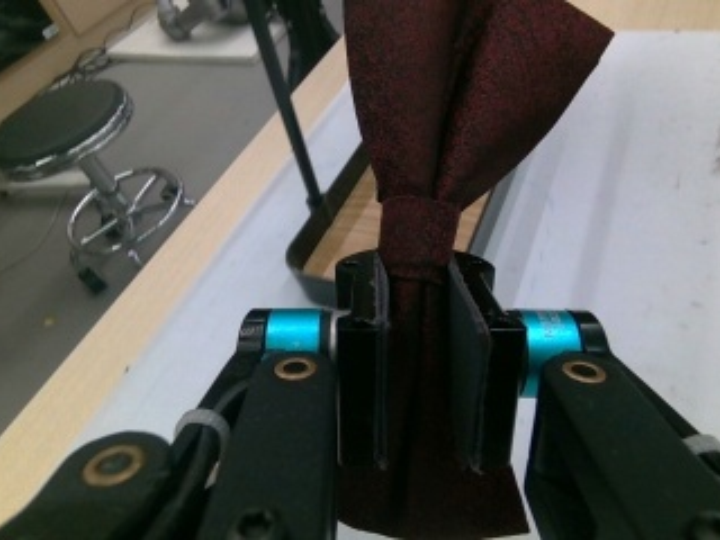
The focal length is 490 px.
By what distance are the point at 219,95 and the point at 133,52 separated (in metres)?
0.689

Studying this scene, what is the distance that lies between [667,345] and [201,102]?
191.7cm

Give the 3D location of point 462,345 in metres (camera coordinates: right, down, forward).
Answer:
(0.017, 0.012, 0.079)

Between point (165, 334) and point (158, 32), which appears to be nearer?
point (165, 334)

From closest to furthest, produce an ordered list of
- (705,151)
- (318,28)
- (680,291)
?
(680,291), (705,151), (318,28)

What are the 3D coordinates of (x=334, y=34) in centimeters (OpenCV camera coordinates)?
(-6.9, -62.2, 128.9)

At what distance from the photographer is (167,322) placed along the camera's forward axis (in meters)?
0.304

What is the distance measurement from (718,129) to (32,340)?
1.438 metres

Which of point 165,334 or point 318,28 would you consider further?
point 318,28

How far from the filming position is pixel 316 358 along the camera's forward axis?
0.067m

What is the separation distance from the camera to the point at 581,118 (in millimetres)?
341

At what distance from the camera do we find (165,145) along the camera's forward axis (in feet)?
5.640

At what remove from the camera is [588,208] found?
11.37 inches

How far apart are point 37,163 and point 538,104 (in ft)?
3.659

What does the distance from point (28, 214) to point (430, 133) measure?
1.884m

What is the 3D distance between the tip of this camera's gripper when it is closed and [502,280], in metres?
0.171

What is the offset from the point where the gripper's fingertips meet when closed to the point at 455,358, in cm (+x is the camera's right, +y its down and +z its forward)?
(0.6, 0.8, -3.0)

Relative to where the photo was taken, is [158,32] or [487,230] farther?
[158,32]

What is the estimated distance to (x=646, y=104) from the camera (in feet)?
1.100

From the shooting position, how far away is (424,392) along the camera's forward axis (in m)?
0.086

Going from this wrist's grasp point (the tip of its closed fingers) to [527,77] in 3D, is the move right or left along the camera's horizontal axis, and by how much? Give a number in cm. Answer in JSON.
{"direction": "right", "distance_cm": 2.0}

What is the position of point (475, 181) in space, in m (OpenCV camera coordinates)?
(0.021, -0.016, 0.088)

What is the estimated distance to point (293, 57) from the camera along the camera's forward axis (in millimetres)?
1305

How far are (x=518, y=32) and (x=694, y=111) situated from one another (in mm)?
312

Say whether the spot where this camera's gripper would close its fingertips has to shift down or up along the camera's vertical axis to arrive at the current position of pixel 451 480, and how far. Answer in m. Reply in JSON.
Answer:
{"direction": "down", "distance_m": 0.029}

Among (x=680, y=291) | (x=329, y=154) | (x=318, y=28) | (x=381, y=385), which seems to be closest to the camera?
(x=381, y=385)

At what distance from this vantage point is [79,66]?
2.297 meters
